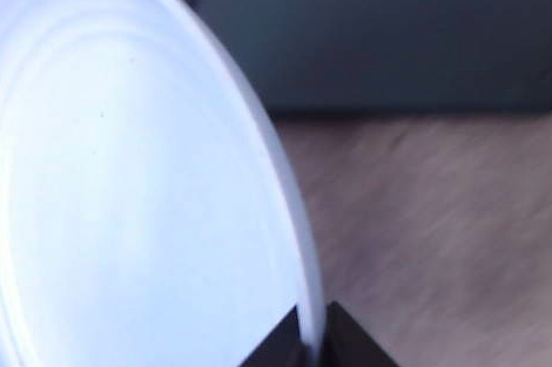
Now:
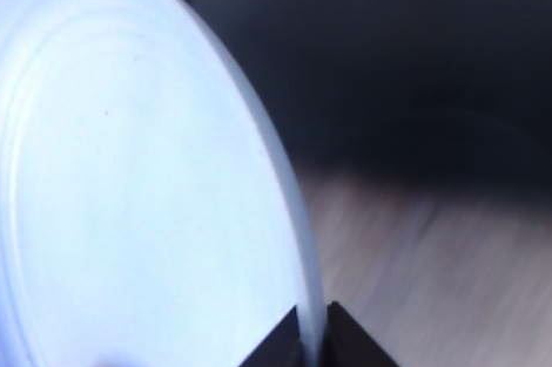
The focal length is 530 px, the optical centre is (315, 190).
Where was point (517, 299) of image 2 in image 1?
[483, 170]
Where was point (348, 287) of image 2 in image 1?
[343, 190]
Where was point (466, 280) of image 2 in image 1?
[443, 164]
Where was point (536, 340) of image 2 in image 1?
[498, 198]
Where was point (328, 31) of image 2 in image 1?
out of view
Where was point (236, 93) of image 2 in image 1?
moved
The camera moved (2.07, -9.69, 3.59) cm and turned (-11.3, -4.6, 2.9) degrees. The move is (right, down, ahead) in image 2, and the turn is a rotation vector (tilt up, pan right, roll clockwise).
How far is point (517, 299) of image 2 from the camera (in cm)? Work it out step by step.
In image 1: (483, 170)
Lens distortion: small
With the camera's turn undone = (483, 170) rotated by (11.3, 4.6, -2.9) degrees = (533, 51)
Parallax in y = 51 − 299 = -248 px
Pixels from centre = 51 − 190 = -139 px
Depth = (focal length × move down − pixels from centre × move ahead) / parallax = (530 × (-9.69) − (-139) × 3.59) / (-248) = (-5135.7 − (-499.01)) / (-248) = -4636.69 / (-248) = 18.7 cm
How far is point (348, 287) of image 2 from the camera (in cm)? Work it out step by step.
In image 1: (343, 190)
Lens distortion: small
With the camera's turn undone = (343, 190) rotated by (11.3, 4.6, -2.9) degrees = (384, 81)
Parallax in y = 81 − 287 = -206 px
Pixels from centre = 81 − 190 = -109 px
Depth = (focal length × move down − pixels from centre × move ahead) / parallax = (530 × (-9.69) − (-109) × 3.59) / (-206) = (-5135.7 − (-391.31)) / (-206) = -4744.39 / (-206) = 23.0 cm
